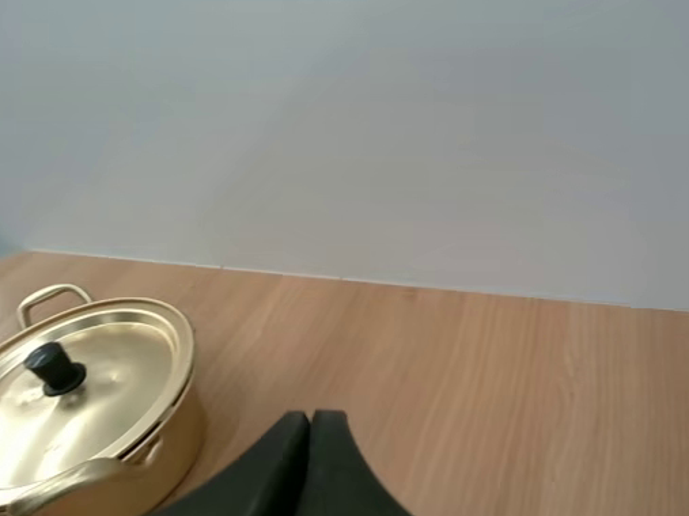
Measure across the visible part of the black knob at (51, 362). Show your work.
True size ~ 3.1 cm
Opposite edges: (40, 347), (71, 388)
Size in the image = sqrt((71 - 40)**2 + (388 - 347)**2) = 51 px
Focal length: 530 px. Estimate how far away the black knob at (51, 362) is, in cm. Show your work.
Distance from the camera = focal length * true size / size in the image = 530 * 3.1 / 51 = 32.2 cm
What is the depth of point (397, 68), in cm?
35.0
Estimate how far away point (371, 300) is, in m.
0.46
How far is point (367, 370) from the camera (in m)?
0.40
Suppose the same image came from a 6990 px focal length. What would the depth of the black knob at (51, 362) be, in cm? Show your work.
Distance from the camera = focal length * true size / size in the image = 6990 * 3.1 / 51 = 424.9 cm
